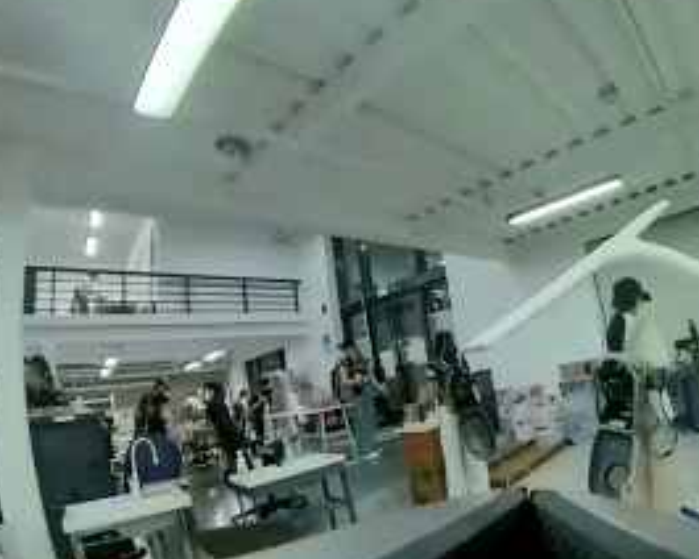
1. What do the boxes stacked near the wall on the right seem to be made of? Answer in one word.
Cardboard
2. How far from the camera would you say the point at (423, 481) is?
Seen from the camera, the point at (423, 481) lies at a depth of 11.3 ft.
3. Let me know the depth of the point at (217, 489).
The depth at the point at (217, 489) is 15.7 ft.
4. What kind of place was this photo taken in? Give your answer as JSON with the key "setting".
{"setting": "a busy indoor workspace or workshop"}
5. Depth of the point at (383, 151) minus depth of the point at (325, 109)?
The distance from the camera to the point at (383, 151) exceeds that to the point at (325, 109) by 2.4 ft.
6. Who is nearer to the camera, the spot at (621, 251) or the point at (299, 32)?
In this photo, of the spot at (621, 251) and the point at (299, 32), the one closer to the camera is the spot at (621, 251).
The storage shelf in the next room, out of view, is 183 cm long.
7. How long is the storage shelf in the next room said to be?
183 cm long
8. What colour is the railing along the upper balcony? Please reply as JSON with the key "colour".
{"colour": "black"}
